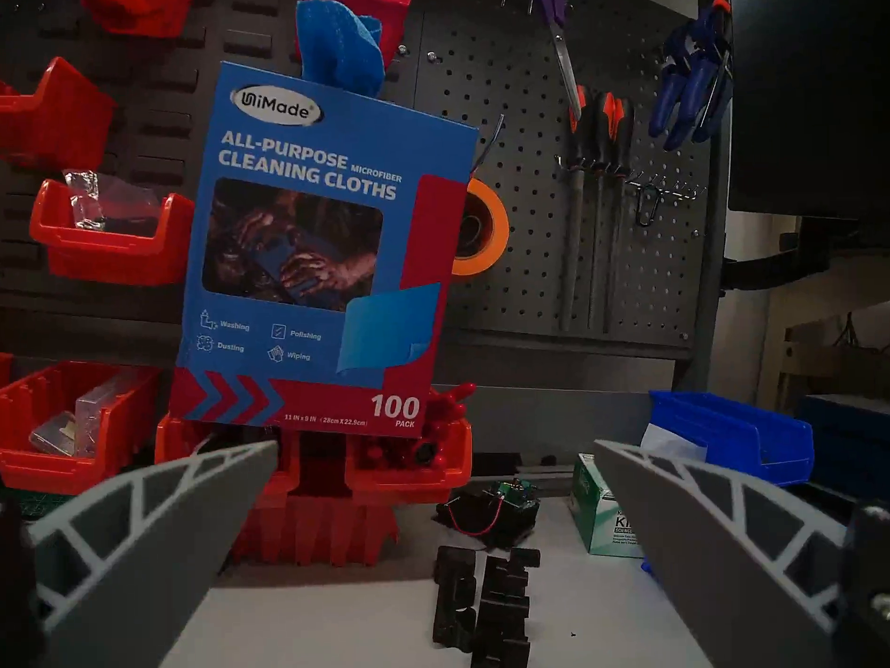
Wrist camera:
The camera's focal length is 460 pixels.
the cloth box physical width ... 0.176 metres.
the cloth box observed depth ... 0.306 metres.
